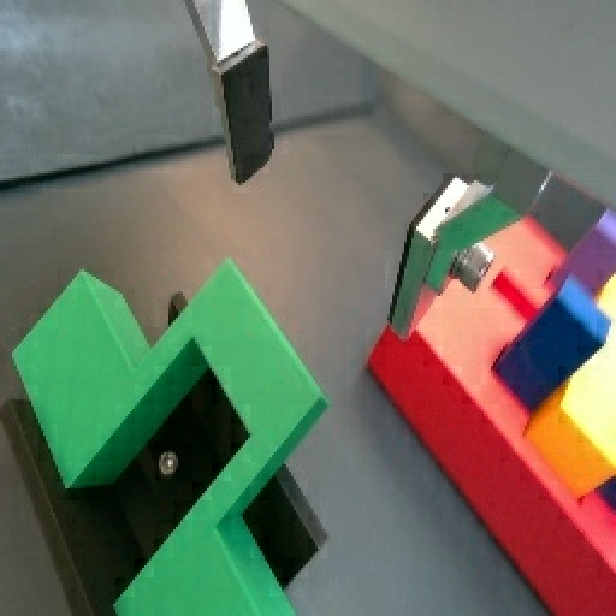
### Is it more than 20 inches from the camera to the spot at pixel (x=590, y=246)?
no

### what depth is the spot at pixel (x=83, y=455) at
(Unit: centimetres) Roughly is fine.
approximately 16 centimetres

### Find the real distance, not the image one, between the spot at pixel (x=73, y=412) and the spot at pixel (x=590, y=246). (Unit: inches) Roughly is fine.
approximately 15 inches

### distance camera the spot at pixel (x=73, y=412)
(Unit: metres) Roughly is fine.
approximately 0.16 metres

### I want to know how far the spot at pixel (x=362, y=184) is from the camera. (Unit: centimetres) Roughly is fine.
approximately 42 centimetres

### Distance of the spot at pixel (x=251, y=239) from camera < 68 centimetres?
yes

